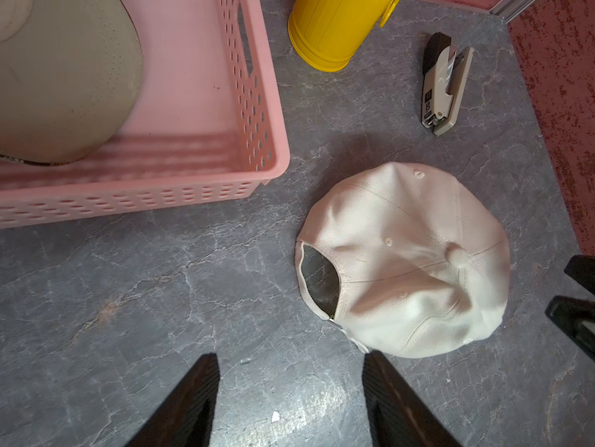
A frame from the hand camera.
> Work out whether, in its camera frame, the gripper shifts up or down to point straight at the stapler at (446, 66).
up
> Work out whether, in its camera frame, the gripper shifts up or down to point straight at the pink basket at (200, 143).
up
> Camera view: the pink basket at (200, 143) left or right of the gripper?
left
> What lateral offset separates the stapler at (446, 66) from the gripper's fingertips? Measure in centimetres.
right: 23.0
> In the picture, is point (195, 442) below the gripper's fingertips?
yes
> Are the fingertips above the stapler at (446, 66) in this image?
no
